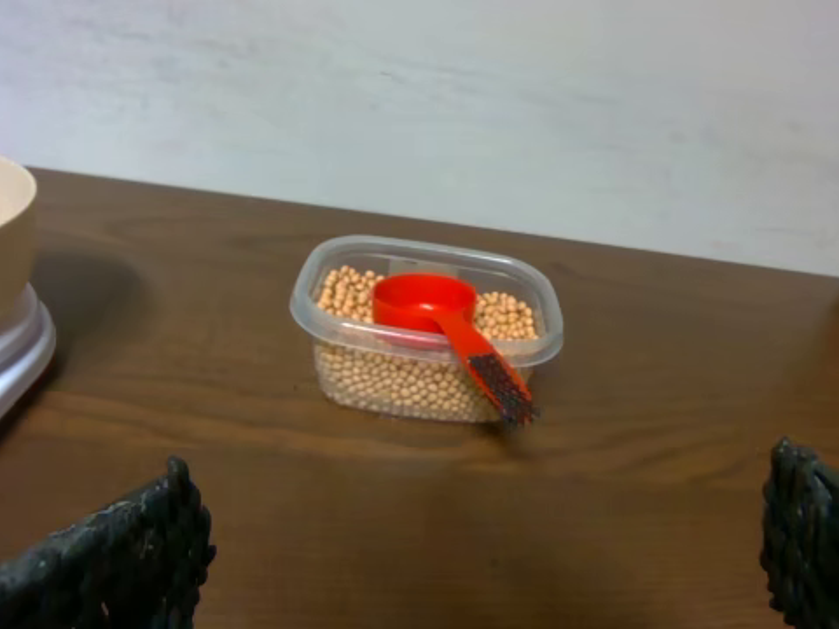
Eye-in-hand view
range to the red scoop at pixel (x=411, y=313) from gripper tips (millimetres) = 231
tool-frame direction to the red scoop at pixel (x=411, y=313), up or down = down
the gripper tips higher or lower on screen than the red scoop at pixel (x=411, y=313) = lower
